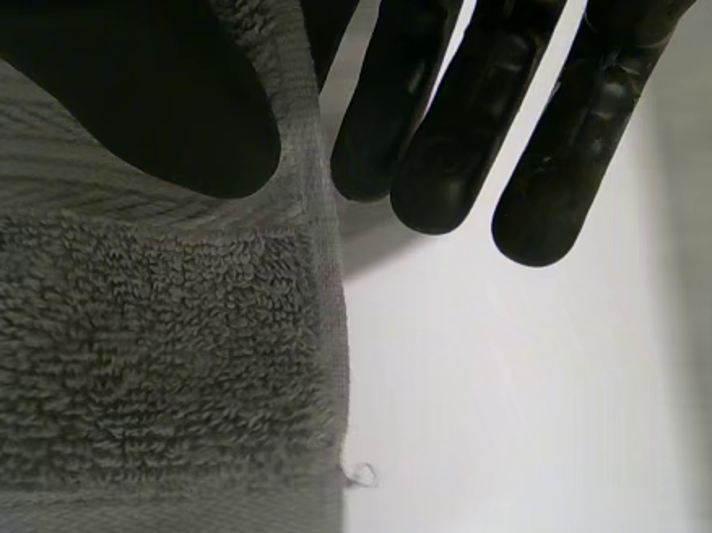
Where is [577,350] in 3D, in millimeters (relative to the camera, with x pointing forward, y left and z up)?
(453, -155, -58)

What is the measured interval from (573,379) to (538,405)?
0.05 meters

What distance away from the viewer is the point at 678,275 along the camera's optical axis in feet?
1.91

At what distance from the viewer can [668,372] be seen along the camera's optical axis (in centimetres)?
59.3

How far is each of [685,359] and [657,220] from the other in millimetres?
130

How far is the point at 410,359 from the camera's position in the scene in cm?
31.8

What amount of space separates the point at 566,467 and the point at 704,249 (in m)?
0.26

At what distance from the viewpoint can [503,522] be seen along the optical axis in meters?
0.37

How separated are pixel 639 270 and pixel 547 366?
200mm

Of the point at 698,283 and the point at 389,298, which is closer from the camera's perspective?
the point at 389,298

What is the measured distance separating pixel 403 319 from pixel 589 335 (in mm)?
213

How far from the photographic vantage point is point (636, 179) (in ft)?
1.90

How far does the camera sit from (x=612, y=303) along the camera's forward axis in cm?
50.7

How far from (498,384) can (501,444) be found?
3.4 centimetres

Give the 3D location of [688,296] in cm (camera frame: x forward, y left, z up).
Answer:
(58.0, -29.8, -2.7)

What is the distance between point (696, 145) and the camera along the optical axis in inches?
21.85

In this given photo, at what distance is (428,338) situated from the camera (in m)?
0.33

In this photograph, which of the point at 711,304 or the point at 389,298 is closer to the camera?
the point at 389,298

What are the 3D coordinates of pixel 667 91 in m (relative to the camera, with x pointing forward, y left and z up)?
(0.564, -0.274, 0.154)

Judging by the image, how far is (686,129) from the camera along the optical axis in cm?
55.8

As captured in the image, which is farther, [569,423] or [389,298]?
[569,423]
